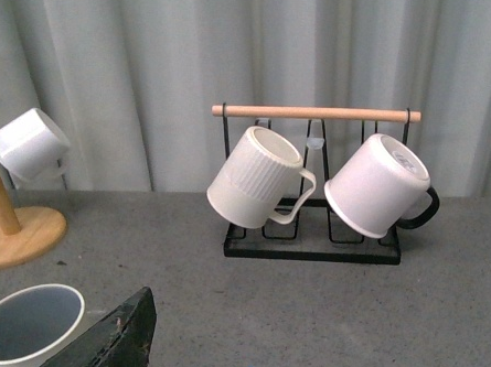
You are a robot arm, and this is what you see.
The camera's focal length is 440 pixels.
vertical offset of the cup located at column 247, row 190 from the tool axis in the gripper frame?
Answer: It's 6.6in down in the gripper's frame.
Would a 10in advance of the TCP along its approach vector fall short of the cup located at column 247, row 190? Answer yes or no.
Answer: yes
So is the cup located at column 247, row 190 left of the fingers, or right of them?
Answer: Pretty sure it's left.
